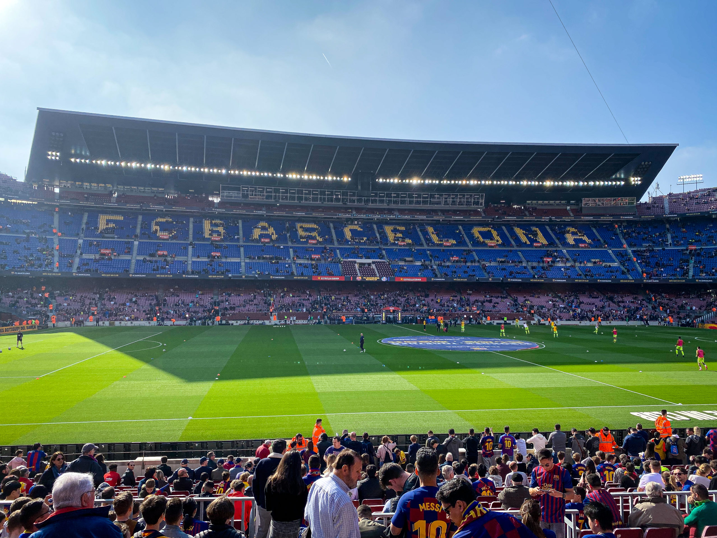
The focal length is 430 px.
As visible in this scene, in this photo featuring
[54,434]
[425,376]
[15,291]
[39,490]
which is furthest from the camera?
[15,291]

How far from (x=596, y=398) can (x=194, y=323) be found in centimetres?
4622

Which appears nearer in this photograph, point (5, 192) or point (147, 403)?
point (147, 403)

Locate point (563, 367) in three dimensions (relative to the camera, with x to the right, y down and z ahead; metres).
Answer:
(13.42, 6.47, 28.08)

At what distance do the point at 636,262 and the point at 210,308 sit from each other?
67151 millimetres

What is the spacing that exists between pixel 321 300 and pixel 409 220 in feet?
84.0

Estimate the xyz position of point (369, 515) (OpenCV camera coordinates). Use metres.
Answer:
(0.11, 2.49, 4.34)

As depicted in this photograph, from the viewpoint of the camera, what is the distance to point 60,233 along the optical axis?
6200 cm

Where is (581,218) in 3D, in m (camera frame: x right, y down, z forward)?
(40.94, -9.25, 78.88)

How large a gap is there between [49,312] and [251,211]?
32614 millimetres

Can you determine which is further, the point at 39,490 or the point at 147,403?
the point at 147,403

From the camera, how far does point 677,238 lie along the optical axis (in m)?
72.6

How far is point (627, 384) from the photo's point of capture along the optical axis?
23.4 metres

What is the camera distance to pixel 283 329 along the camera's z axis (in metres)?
49.4

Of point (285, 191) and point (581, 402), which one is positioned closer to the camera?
point (581, 402)

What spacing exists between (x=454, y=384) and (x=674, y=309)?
58501mm

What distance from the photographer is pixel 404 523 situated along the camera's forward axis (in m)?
4.07

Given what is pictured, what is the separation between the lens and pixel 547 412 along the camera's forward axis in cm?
1836

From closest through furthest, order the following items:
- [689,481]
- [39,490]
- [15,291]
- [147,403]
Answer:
[39,490] → [689,481] → [147,403] → [15,291]

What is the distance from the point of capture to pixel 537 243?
75.6 m

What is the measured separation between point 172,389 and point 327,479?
20470 millimetres

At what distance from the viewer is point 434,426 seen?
640 inches

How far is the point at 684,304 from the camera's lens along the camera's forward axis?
212ft
